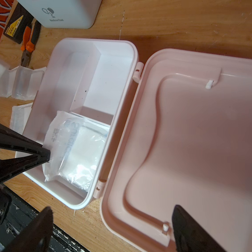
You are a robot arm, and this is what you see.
The forward distance from the fingertips along the gripper's pointing direction to the laid-back peach lid at 204,138 is 0.090 m.
To be level with the gauze packet at 82,146, the gripper must still advance 0.129 m.
Lining up the fingers on the laid-back peach lid at 204,138 means moving them 0.106 m right and 0.002 m up.
The horizontal offset in the image from the tool tip to the gauze packet at 82,146 is 0.048 m left.
